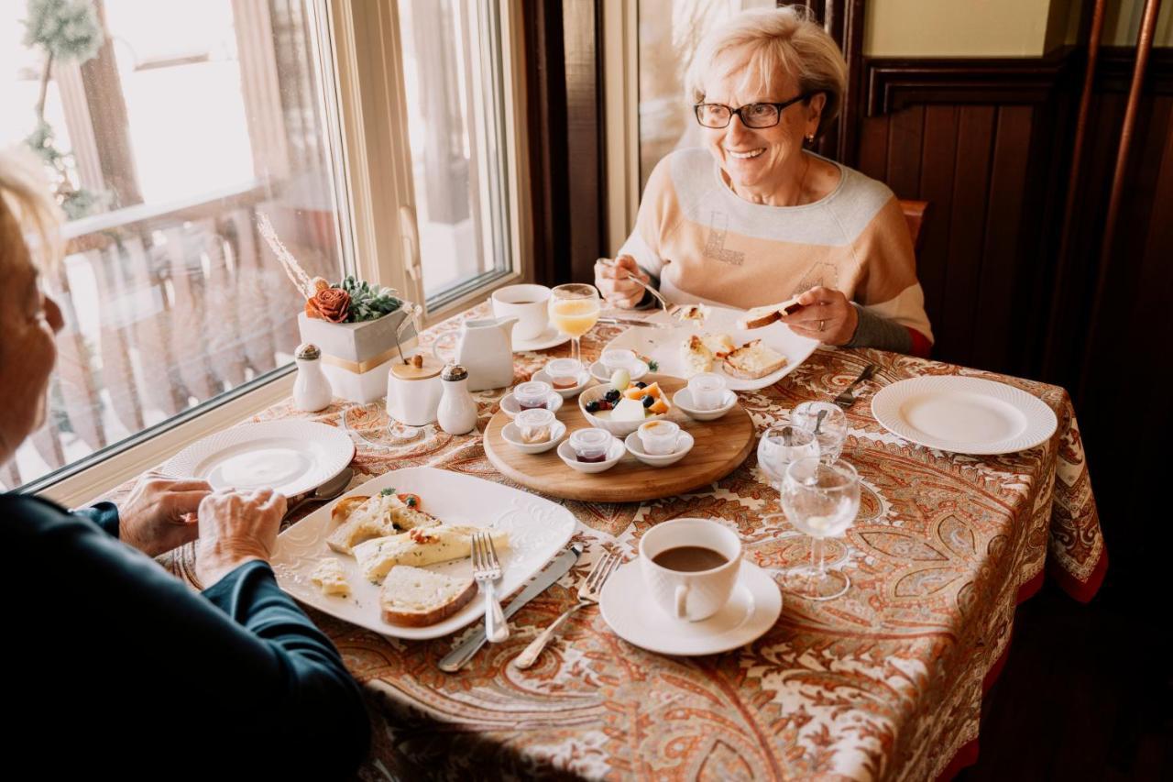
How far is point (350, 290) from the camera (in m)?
1.804
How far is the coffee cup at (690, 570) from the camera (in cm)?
113.8
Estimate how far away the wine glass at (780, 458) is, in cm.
144.4
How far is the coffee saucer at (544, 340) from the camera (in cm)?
200.0
